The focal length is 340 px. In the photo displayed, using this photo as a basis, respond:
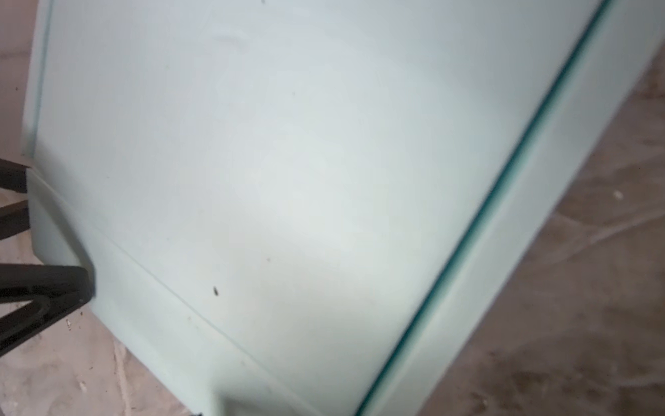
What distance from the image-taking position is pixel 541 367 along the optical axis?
103mm

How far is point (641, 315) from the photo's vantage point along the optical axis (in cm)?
10.0

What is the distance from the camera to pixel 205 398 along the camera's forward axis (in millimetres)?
94

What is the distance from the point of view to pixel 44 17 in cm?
10.9

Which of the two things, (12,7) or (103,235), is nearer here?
(103,235)

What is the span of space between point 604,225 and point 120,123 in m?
0.142

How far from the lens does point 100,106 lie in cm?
10.1

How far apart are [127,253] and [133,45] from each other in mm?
59

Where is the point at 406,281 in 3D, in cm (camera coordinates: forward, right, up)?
(6.8, 1.4, -1.4)

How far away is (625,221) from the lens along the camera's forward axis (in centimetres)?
10.3

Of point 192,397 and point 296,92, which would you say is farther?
point 192,397

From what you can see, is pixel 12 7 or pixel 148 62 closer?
pixel 148 62

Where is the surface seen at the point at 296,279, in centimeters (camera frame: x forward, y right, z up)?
(7.6, -0.9, -1.5)

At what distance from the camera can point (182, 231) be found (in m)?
0.090

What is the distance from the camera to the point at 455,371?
10.9 cm

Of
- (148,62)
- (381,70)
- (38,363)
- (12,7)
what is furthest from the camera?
(12,7)

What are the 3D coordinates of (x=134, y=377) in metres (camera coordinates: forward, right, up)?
(0.142, -0.094, -0.075)

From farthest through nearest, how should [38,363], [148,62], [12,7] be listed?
[12,7] → [38,363] → [148,62]

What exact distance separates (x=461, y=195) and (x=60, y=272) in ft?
0.397

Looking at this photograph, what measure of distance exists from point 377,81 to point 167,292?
0.258 ft

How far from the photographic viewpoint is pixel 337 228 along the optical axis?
0.072m

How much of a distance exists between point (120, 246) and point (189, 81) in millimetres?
56

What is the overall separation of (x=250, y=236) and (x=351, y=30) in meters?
0.046
